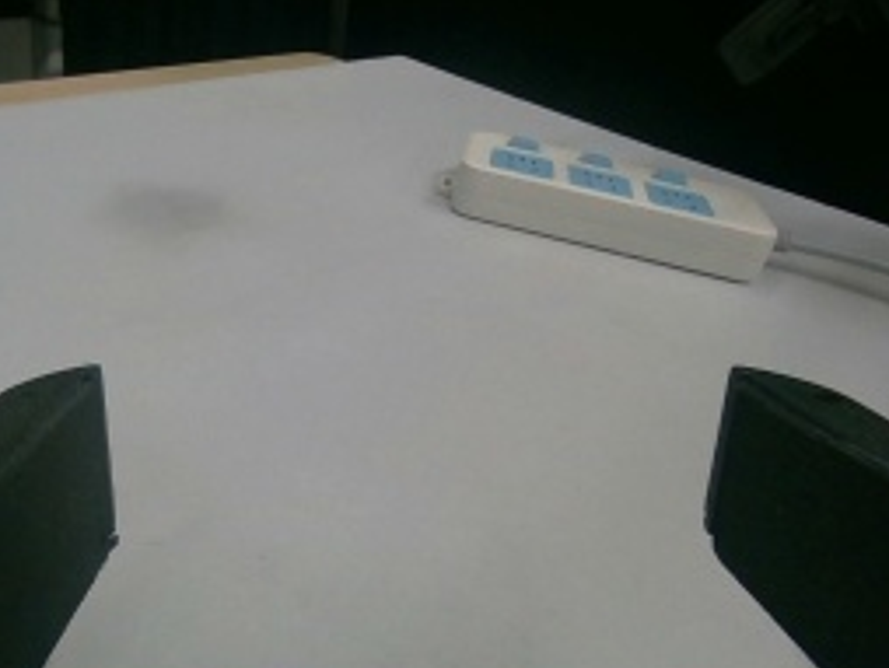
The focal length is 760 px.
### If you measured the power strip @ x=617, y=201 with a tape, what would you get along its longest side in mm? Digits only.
161

